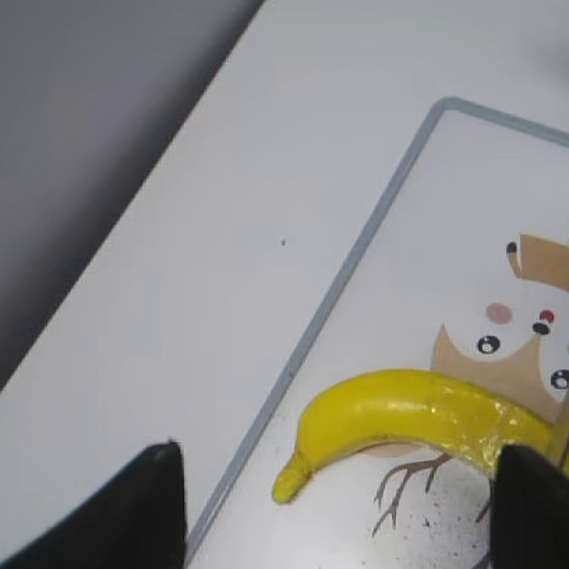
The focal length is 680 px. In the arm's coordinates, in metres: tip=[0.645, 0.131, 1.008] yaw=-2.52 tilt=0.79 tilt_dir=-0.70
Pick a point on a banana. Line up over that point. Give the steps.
Banana: at (437, 410)
Going straight down, the gripper lands at: (443, 568)
Offset right in the image ≈ 0.005 m
Offset up in the image ≈ 0.065 m
Image right, in the arm's axes = (cos(yaw), sin(yaw)) = (cos(-2.52), sin(-2.52)) = (-0.813, -0.582)
Image up, in the arm's axes = (-sin(yaw), cos(yaw)) = (0.582, -0.813)
Move = offset right * image right + offset up * image up = 0.005 * (-0.813, -0.582) + 0.065 * (0.582, -0.813) = (0.034, -0.056) m
New position = tip + move = (0.645, 0.131) + (0.034, -0.056) = (0.679, 0.075) m
Distance to move = sqrt(0.034^2 + (-0.056)^2) = 0.066 m
Already lined up (within 0.02 m)? 0.066 >= 0.02, so no
